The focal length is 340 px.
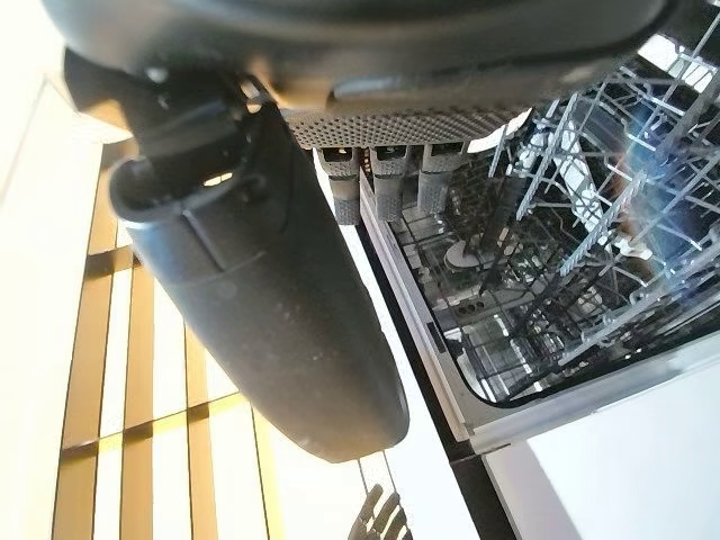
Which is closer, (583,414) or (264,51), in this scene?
(264,51)

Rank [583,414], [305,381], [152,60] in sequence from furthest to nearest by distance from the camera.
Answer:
[583,414] → [305,381] → [152,60]

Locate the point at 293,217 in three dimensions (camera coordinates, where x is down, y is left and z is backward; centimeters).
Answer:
(-1.0, 1.1, -5.5)

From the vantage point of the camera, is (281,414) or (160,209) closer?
(160,209)

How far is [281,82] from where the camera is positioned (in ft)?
0.160

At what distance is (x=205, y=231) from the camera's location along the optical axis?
0.164 feet

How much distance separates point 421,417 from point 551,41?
28.2cm

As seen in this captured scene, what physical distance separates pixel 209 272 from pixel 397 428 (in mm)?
68

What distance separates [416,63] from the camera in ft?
0.149

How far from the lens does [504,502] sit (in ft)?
0.845

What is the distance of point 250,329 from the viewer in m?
0.060

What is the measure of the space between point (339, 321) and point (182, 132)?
40mm

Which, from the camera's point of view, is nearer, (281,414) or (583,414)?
(281,414)

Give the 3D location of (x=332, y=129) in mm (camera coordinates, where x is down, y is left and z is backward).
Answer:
(-38, 7, -86)

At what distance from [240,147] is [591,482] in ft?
1.106

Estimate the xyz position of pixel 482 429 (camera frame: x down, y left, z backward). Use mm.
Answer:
(130, -107, -301)

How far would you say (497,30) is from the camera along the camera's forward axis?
0.043 m

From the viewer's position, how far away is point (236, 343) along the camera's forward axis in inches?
2.45

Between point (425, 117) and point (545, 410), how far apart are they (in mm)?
315

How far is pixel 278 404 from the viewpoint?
74mm

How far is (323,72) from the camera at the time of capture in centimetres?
4.7

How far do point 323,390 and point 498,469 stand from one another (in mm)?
262

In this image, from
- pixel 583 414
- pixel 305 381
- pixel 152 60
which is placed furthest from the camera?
pixel 583 414
